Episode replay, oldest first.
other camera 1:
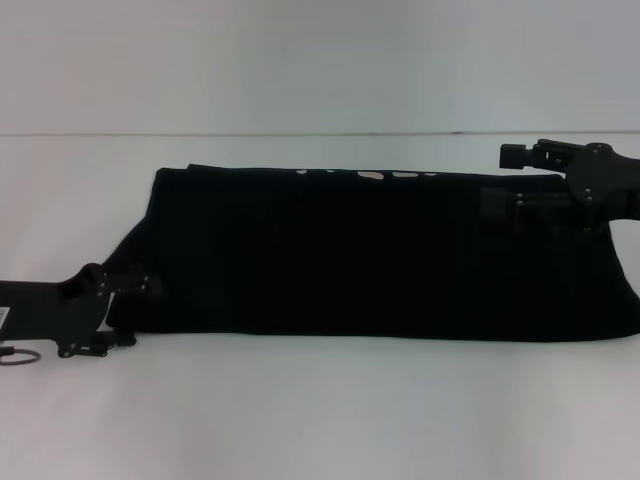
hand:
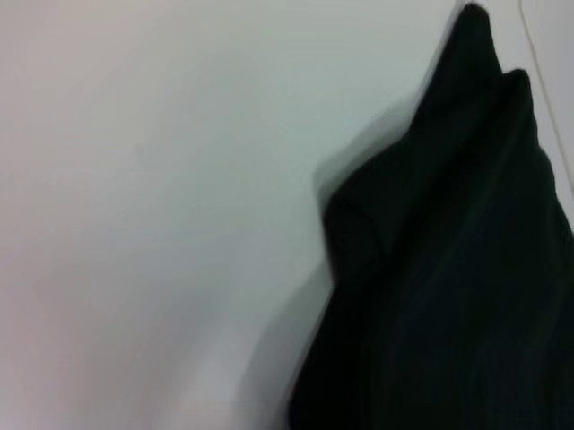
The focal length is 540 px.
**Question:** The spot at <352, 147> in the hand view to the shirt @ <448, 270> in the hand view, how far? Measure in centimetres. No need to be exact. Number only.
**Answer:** 7

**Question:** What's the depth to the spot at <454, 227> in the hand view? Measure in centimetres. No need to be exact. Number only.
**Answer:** 23

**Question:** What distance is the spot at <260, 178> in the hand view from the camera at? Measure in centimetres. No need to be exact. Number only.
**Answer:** 17

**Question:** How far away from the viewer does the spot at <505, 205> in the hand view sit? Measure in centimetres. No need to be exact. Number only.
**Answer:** 29

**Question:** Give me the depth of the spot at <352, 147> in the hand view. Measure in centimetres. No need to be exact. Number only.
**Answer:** 21

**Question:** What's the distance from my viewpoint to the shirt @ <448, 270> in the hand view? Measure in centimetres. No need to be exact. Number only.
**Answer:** 23

